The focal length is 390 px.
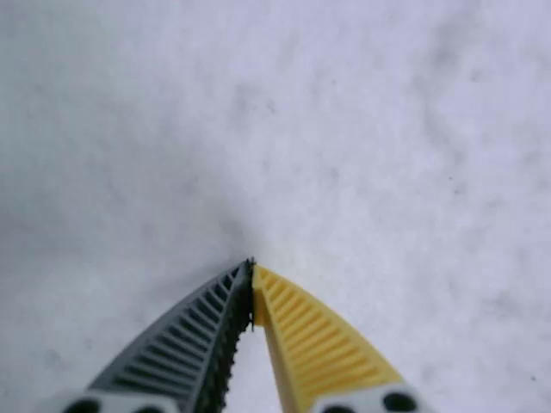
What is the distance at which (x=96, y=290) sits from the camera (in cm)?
12.9

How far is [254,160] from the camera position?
0.381 feet

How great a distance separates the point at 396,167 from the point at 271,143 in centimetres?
3.8

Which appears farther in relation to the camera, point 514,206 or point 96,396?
point 514,206

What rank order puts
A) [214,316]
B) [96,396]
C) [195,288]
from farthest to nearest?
[195,288], [214,316], [96,396]

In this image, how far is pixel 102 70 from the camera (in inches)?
4.38

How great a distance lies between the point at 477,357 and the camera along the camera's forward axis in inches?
5.15

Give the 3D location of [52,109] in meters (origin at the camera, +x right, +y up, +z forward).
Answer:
(-0.066, 0.029, 0.115)

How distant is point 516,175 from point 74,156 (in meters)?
0.132

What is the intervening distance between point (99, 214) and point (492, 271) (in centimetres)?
12.5

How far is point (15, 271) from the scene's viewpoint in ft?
0.420

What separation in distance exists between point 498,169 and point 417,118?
2.9cm

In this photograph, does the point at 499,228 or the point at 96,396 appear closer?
the point at 96,396

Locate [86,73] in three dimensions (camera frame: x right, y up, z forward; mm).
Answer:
(-54, 38, 112)

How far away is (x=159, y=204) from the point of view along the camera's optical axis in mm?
121

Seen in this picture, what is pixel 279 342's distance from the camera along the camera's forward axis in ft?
0.309

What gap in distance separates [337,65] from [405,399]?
84 millimetres

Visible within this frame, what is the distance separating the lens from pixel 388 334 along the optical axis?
0.129 meters

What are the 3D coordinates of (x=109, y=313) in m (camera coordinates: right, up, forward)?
(-0.055, -0.035, 0.130)

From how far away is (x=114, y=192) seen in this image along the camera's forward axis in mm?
120

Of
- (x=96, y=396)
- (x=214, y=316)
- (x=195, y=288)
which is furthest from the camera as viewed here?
(x=195, y=288)
